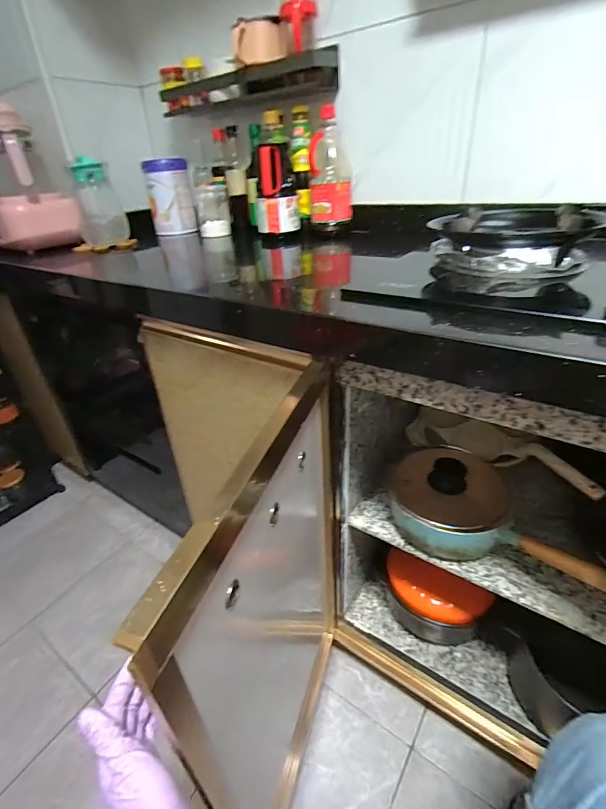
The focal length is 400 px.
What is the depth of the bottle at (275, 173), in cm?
94.4
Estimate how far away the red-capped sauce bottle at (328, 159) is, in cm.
92.1
